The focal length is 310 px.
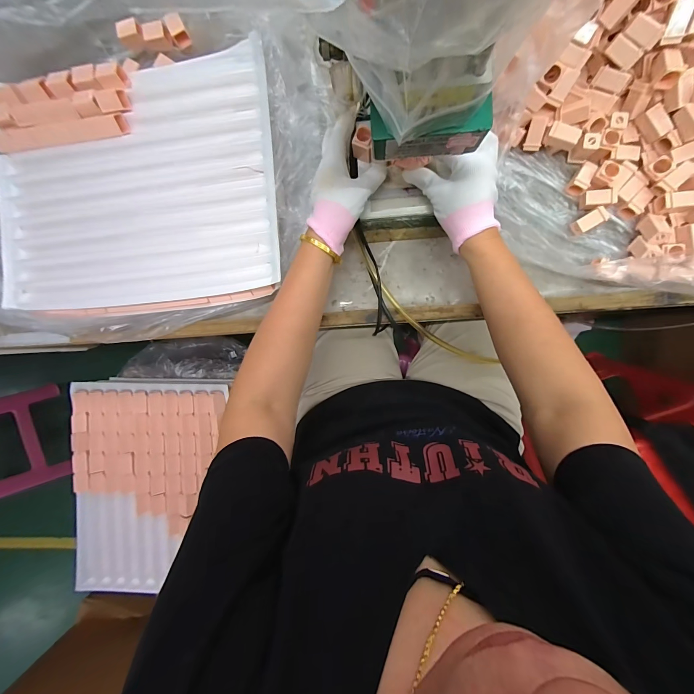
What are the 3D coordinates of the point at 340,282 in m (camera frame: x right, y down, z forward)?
(-0.010, -0.093, 0.442)

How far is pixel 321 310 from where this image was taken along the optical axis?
1.256 ft

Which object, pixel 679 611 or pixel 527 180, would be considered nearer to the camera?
pixel 679 611

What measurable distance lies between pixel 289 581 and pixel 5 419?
1923 millimetres

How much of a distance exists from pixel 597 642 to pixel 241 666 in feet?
0.623

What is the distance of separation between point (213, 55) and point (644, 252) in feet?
2.004

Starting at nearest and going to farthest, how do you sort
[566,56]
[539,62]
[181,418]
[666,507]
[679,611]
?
[679,611]
[666,507]
[539,62]
[566,56]
[181,418]

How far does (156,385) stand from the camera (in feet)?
1.870

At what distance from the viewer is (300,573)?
7.87 inches

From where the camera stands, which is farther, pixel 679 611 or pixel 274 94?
pixel 274 94

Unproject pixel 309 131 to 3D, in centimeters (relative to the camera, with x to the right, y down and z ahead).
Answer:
(-5.1, -29.7, 42.6)

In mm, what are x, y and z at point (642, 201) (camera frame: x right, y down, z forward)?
(371, -183, 388)

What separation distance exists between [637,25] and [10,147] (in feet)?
2.576

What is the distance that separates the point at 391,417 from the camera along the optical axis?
358 millimetres

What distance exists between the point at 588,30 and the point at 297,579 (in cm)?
60.4

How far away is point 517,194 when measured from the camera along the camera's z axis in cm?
40.7

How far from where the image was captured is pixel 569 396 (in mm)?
313

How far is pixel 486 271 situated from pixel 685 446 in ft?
1.776

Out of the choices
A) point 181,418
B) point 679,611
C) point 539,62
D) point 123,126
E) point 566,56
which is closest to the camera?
point 679,611

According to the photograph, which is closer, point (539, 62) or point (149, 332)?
point (539, 62)

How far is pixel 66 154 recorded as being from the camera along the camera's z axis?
42.3 cm

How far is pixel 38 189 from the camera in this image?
434mm

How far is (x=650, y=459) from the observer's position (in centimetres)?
57.8
